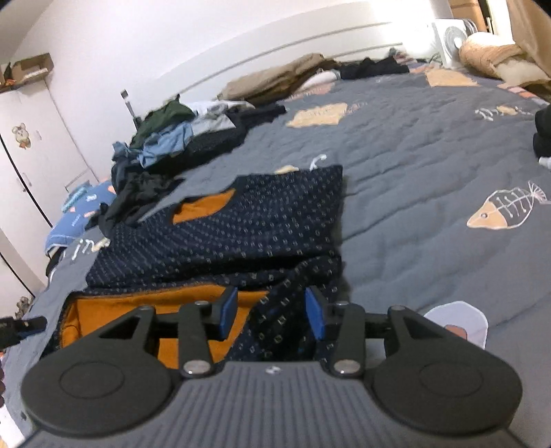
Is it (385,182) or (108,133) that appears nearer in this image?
(385,182)

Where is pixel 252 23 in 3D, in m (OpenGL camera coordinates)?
(-0.127, 1.357, -1.259)

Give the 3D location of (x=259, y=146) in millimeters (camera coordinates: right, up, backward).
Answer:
(-35, 238, -690)

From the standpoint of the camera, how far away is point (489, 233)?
0.187 m

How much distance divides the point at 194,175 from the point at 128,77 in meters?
1.652

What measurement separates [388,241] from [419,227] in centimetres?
3.9

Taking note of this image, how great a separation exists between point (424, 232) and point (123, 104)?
226.7 cm

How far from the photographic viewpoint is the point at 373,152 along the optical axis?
408mm

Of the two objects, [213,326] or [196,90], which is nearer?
[213,326]

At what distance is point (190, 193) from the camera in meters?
0.584

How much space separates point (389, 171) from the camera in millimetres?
346

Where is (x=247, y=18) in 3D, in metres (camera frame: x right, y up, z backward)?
(-0.163, 1.391, -1.242)

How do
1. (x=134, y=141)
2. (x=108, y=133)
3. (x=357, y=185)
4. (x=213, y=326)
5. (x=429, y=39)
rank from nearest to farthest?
(x=213, y=326) → (x=357, y=185) → (x=134, y=141) → (x=429, y=39) → (x=108, y=133)

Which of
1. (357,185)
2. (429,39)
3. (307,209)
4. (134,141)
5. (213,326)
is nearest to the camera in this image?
(213,326)

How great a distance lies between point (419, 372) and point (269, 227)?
249mm

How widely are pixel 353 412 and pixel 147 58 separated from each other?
2170 millimetres

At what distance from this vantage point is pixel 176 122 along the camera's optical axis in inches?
34.70

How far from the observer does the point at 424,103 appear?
0.505 m

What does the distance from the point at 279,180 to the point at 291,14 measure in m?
1.537

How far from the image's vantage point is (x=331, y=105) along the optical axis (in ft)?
2.581

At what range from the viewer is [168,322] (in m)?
0.091

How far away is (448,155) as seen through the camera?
0.312 m

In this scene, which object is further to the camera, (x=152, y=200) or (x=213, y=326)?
(x=152, y=200)
